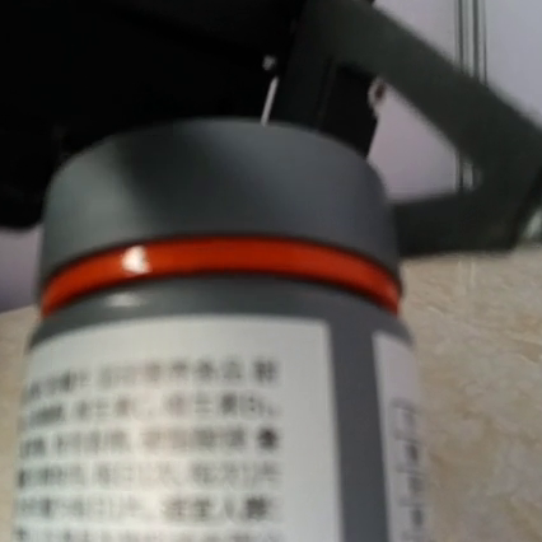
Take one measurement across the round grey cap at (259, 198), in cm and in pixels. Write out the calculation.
True size ≈ 4.4 cm
Edge pixels: (46, 204), (386, 196)
Size in the image = sqrt((386 - 46)^2 + (204 - 196)^2) = 340 px
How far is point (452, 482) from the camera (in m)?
0.422
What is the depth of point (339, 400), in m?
0.061
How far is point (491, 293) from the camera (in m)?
0.639
